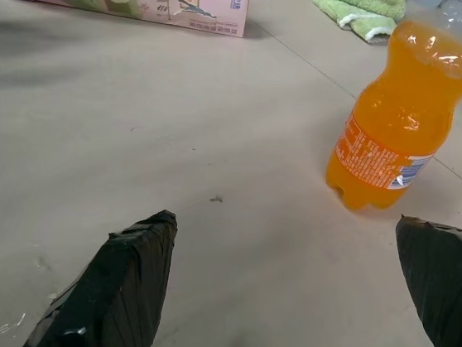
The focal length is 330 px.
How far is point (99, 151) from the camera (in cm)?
22.6
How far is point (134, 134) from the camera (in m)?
0.245
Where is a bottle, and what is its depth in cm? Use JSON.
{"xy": [442, 45], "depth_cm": 16.4}
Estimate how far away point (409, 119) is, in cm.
18.2
